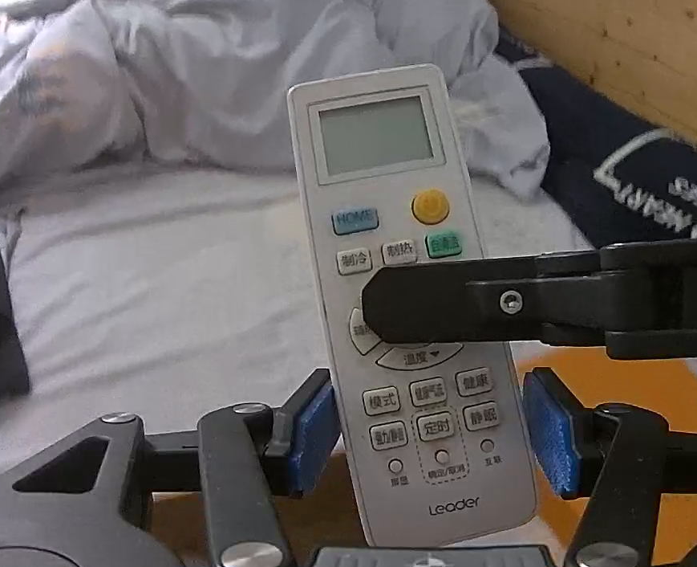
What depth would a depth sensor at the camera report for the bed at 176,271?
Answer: I'd estimate 71.2cm.
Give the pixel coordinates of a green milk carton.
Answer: I can't answer that: there isn't a green milk carton in the photo.
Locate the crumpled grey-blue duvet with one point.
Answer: 224,30
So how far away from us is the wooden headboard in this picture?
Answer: It's roughly 99.0cm from the lens.
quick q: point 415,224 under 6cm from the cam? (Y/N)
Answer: N
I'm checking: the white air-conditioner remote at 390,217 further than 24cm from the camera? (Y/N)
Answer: N
